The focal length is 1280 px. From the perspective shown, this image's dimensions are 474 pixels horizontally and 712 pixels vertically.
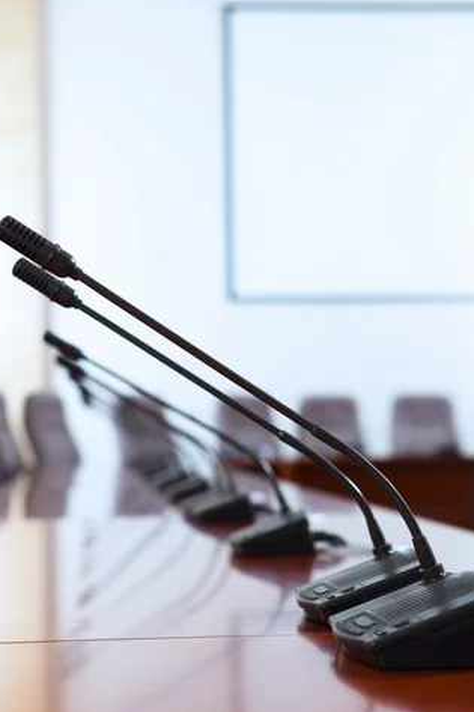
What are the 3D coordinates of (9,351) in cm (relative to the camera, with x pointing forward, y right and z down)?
(867, -154, -3)

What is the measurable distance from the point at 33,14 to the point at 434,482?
4.29 m

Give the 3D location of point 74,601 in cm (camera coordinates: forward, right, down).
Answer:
(160, -21, 31)

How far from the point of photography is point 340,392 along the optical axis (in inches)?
360

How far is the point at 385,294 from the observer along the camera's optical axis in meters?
9.08

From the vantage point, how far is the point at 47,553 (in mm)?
2232

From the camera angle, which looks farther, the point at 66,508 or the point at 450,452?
the point at 450,452

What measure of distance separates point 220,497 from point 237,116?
6.39 metres

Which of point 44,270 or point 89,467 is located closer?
point 44,270

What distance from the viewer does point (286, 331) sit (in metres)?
9.07

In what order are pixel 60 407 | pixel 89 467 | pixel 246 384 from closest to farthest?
pixel 246 384 → pixel 89 467 → pixel 60 407

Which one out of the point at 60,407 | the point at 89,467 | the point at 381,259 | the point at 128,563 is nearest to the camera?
the point at 128,563

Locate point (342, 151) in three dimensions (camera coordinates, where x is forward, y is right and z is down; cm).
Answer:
(908, 75, -145)

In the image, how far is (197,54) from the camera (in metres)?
9.03

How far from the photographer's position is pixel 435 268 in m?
9.14

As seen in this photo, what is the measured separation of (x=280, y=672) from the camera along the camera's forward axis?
1.12 meters

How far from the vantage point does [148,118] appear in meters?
9.05

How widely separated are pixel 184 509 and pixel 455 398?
20.8 feet

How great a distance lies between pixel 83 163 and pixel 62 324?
45.3 inches

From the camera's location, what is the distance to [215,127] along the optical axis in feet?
29.7

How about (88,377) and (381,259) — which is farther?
(381,259)

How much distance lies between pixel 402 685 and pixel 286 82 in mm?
8267

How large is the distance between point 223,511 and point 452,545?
0.68 metres
